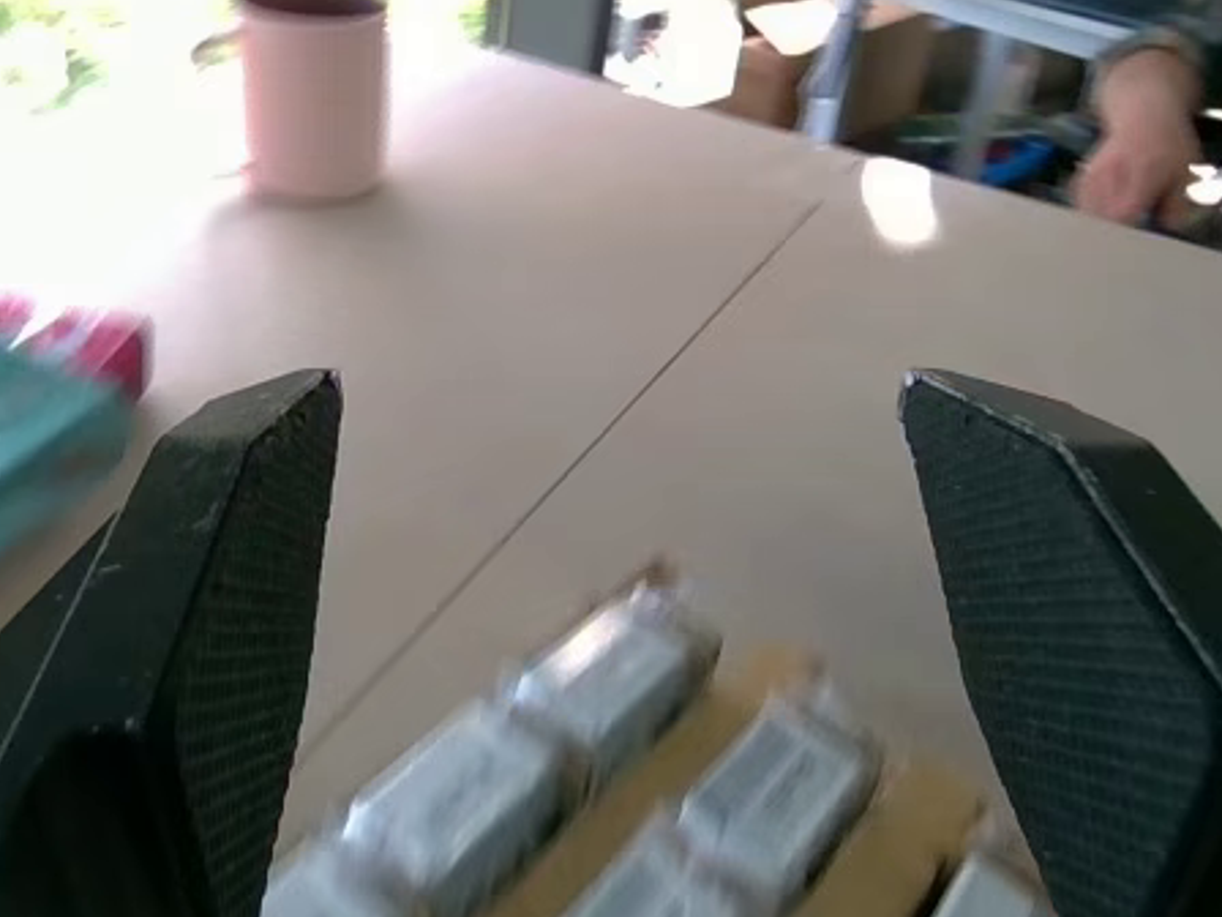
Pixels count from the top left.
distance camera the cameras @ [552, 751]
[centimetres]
21.7
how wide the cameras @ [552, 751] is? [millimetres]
29
